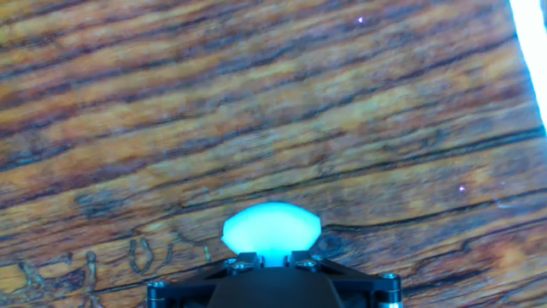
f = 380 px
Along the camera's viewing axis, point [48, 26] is 0.277 m out.
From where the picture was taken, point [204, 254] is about 0.286 m away.
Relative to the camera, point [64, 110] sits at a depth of 0.280 m.
